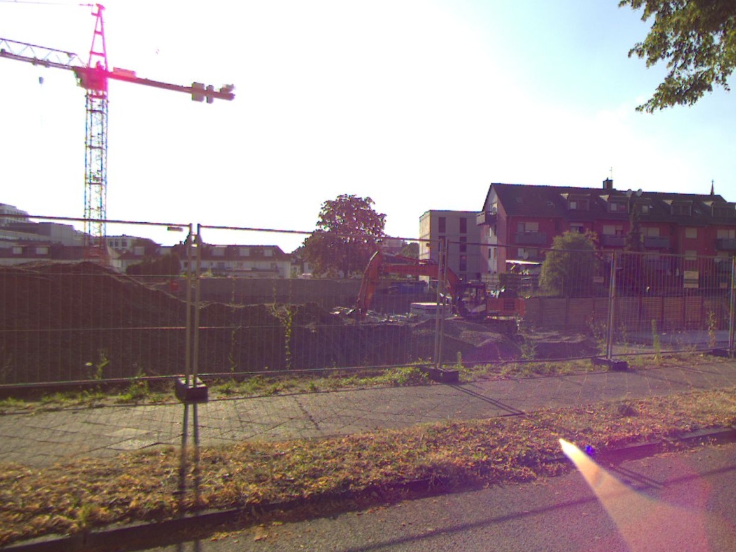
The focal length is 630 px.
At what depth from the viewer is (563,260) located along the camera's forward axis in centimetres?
5638

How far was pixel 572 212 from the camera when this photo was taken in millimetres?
72818

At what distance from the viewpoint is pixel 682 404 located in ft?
22.4

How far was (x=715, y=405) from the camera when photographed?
6.73 meters

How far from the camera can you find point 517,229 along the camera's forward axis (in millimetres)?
71914

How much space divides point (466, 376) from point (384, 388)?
5.24 ft

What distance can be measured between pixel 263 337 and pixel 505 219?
194 feet

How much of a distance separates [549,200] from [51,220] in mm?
73310

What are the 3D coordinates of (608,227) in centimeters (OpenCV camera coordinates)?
(2996, -580, 7465)

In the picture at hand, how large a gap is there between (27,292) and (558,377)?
41.0ft

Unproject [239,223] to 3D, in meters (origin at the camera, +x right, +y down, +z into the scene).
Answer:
(-1.55, -0.62, 8.01)

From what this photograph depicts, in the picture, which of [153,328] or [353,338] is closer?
[153,328]

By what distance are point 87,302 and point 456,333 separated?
41.1 ft

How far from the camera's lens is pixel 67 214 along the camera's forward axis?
24.3ft

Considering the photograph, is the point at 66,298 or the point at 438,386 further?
the point at 66,298

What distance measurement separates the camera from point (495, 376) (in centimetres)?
903

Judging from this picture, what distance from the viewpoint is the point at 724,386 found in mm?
7936

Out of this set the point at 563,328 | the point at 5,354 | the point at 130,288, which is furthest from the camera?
the point at 563,328

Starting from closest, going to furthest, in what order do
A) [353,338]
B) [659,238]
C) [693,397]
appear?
[693,397], [353,338], [659,238]

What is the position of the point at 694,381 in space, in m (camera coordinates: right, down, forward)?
(4.60, 1.44, 8.30)

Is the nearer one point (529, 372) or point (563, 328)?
point (529, 372)

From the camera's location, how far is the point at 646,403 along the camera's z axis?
7.03 meters

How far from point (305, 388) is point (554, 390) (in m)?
3.20
